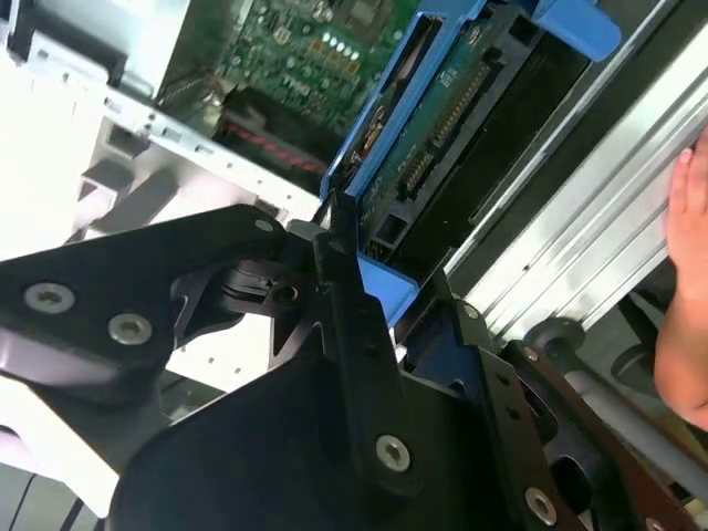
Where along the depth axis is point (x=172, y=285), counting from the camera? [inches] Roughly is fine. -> Roughly 3 in.
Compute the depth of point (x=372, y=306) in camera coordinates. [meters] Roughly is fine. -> The depth is 0.10 m.
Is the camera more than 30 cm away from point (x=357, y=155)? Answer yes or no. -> No
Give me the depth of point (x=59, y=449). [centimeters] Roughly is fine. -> About 6 cm.
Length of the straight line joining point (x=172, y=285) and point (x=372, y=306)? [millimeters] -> Looks like 41 mm.
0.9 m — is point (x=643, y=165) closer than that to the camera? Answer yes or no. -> Yes
